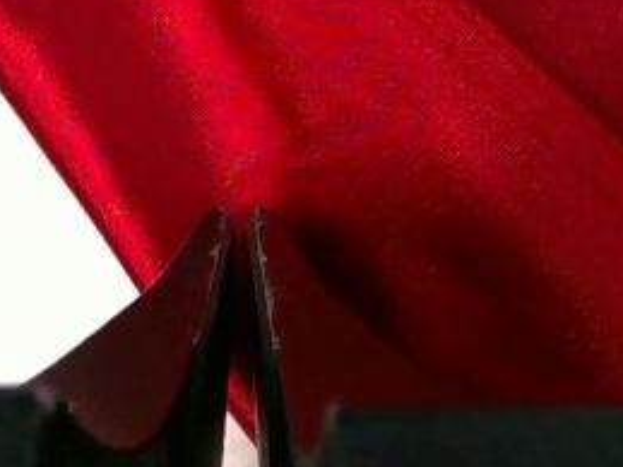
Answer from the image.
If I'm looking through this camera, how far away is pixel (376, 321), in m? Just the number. 0.145
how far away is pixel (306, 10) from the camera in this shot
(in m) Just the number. 0.146
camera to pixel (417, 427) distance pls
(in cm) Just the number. 3.6
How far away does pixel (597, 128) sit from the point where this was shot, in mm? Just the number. 136
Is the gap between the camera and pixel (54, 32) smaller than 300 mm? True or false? True
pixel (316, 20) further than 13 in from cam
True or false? False
